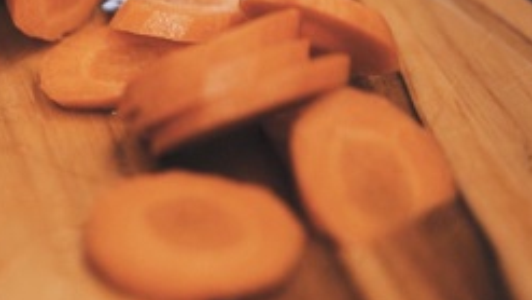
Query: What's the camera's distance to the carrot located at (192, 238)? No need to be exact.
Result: 29 cm.
